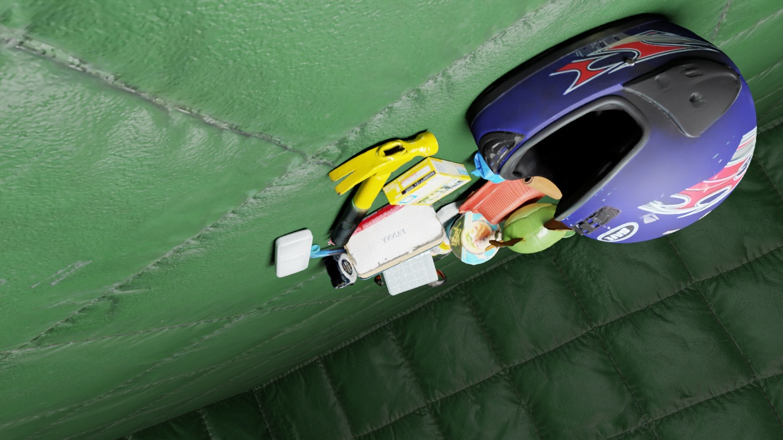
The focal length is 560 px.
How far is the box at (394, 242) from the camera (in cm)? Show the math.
Opposite edges: (348, 254), (436, 213)
Real span ≈ 16.7 cm
Span in the image = √((436 - 348)² + (254 - 213)²) = 97 px
Distance from the camera = focal length × real span / span in the image = 560 × 16.7 / 97 = 96.4 cm
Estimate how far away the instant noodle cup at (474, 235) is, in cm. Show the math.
Opposite edges: (472, 212), (472, 265)
Real span ≈ 11.2 cm
Span in the image = 265 - 212 = 53 px
Distance from the camera = focal length × real span / span in the image = 560 × 11.2 / 53 = 118.3 cm
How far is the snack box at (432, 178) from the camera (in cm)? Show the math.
Opposite edges: (390, 204), (458, 163)
Real span ≈ 12.0 cm
Span in the image = √((458 - 390)² + (204 - 163)²) = 79 px
Distance from the camera = focal length × real span / span in the image = 560 × 12.0 / 79 = 85.1 cm
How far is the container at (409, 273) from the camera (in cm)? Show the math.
Opposite edges: (384, 282), (434, 264)
Real span ≈ 11.8 cm
Span in the image = √((434 - 384)² + (282 - 264)²) = 53 px
Distance from the camera = focal length × real span / span in the image = 560 × 11.8 / 53 = 124.7 cm
